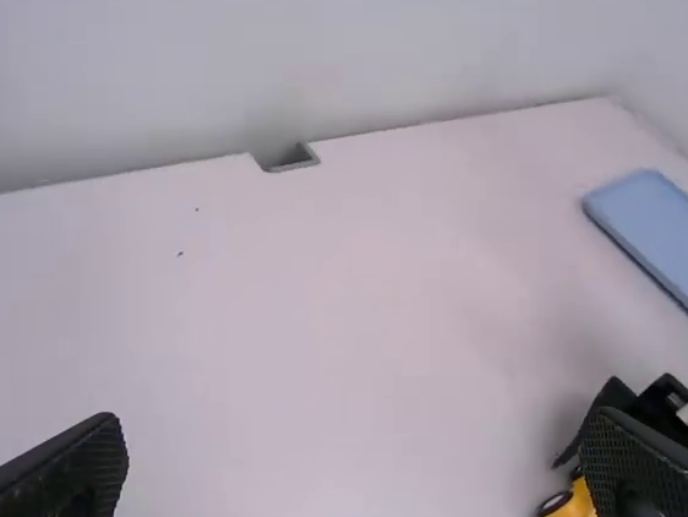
Operator: Range to point (47, 5)?
Robot: 29.1cm
Operator: How much farther away does point (441, 23) sit than point (82, 197)?
Robot: 15.8cm
Operator: Looking at this photo, what's the depth of point (92, 471)?
Robot: 8.4cm
